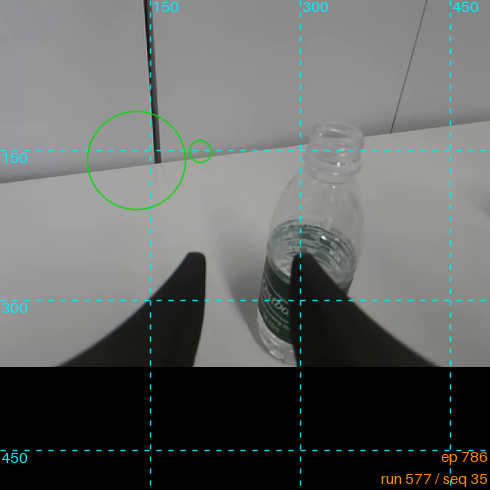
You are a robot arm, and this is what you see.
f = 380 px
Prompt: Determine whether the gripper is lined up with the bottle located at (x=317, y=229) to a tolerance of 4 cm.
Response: No

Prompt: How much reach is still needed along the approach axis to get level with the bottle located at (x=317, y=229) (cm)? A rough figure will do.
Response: About 10 cm

